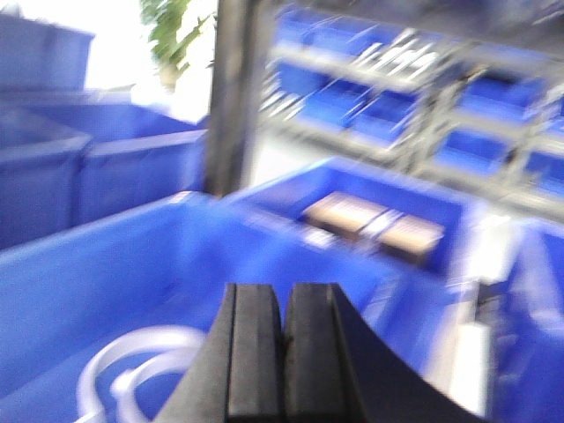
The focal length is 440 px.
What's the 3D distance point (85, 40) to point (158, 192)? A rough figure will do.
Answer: 543 mm.
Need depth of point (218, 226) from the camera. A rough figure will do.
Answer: 589 mm.
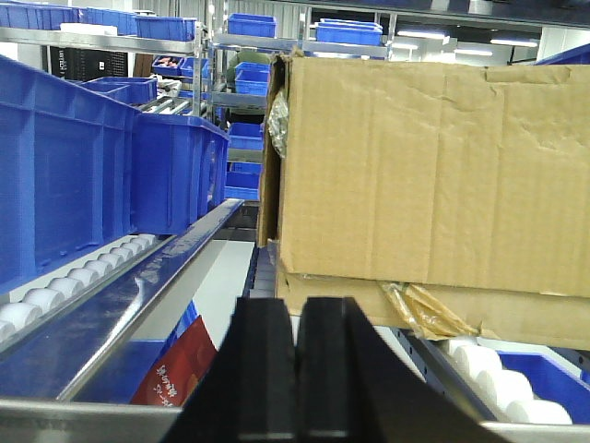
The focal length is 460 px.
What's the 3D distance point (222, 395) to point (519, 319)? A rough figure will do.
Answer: 300 mm.
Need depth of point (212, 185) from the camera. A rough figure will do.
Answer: 832 mm.
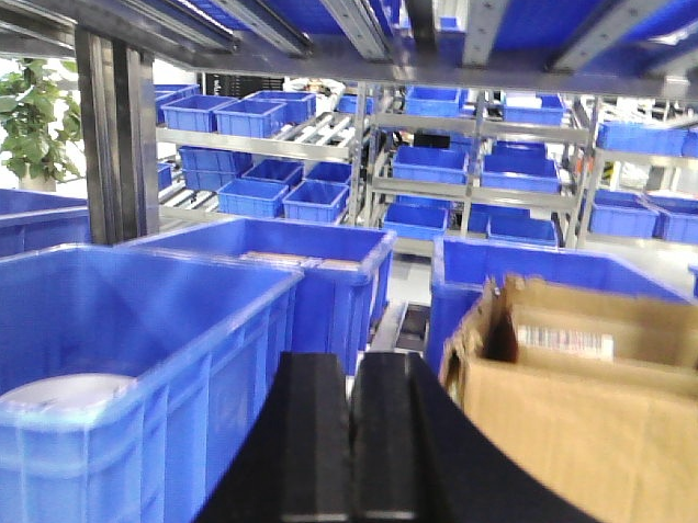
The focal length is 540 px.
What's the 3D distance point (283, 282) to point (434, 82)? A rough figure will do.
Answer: 504 mm.
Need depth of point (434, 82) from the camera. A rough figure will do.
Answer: 911 mm.
